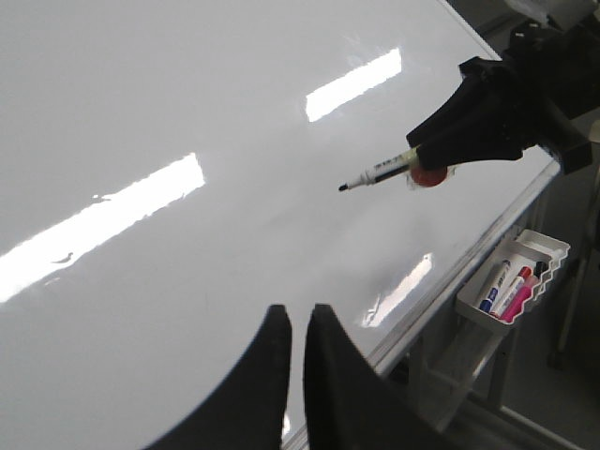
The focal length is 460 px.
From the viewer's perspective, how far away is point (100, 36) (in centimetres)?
47.4

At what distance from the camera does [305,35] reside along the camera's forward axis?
0.622m

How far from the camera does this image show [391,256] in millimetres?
497

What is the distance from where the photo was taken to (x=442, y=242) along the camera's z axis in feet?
1.775

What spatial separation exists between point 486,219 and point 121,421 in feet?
1.544

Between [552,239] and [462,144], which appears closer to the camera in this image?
[462,144]

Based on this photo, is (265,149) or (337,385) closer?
(337,385)

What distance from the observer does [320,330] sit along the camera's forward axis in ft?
0.321

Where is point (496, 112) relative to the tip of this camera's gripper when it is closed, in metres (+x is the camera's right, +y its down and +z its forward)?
(0.138, -0.099, 0.211)

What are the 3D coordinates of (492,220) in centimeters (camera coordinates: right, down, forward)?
(24.7, 1.9, 59.7)

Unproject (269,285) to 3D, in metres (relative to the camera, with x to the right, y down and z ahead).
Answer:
(-0.028, 0.071, 0.417)

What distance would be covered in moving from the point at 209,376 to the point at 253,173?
20.1 centimetres

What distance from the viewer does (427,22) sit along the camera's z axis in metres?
0.779

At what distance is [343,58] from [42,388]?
0.511 meters

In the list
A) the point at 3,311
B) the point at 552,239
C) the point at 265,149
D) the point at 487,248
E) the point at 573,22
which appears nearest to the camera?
the point at 573,22

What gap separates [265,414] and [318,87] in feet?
1.782

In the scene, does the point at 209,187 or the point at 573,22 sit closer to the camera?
the point at 573,22

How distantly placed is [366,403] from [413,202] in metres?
0.497

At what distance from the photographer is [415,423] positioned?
69 mm

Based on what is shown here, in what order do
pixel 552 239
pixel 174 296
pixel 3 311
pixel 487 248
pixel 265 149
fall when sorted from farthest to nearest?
pixel 552 239 → pixel 487 248 → pixel 265 149 → pixel 174 296 → pixel 3 311

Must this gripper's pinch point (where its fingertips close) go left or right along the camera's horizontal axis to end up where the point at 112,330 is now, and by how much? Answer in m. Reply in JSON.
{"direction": "left", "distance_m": 0.138}

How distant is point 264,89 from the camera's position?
0.538m

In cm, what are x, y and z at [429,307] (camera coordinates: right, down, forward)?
(13.4, 10.6, 48.2)

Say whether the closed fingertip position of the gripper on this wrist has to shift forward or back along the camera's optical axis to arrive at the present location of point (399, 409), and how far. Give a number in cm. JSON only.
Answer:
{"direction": "back", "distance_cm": 4.4}

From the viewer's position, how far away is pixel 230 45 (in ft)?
1.803

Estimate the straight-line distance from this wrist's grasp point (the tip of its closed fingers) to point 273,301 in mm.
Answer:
300

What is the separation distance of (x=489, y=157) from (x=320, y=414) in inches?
12.09
